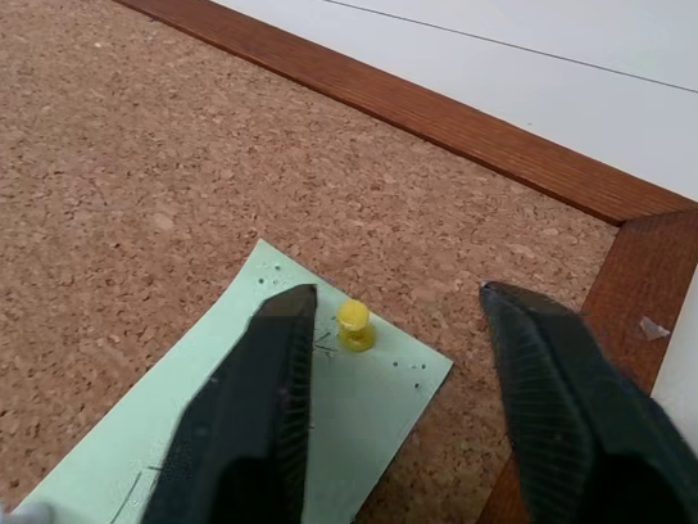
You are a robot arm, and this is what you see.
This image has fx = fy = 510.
Prompt: Of the surface at column 175, row 189 and the surface at column 66, row 462, which has the smaller depth? Reply in plain English.
Response: The surface at column 66, row 462, by the look of it.

Prompt: Of the surface at column 417, row 427 and the surface at column 336, row 203, which has the smaller depth? Reply in plain English.
Response: The surface at column 417, row 427, by the look of it.

Prompt: Of the yellow pushpin at column 353, row 324 and the surface at column 435, row 254, which has the smaller depth? Reply in plain English.
Response: The yellow pushpin at column 353, row 324, by the look of it.

Prompt: What distance is there between the surface at column 445, row 311 and the green note at column 350, row 427? A rough figure will do. Reply in plain English.
Response: The distance is about 3 centimetres.

Prompt: Checking: how far is the yellow pushpin at column 353, row 324 from the surface at column 66, row 462? A rough figure will do. Reply in plain English.
Response: 6 centimetres or so.

Prompt: Estimate how far the surface at column 435, row 254 lies from the surface at column 417, row 427 in the physical scene. A rough figure will do. Reply in plain English.
Response: About 4 centimetres.

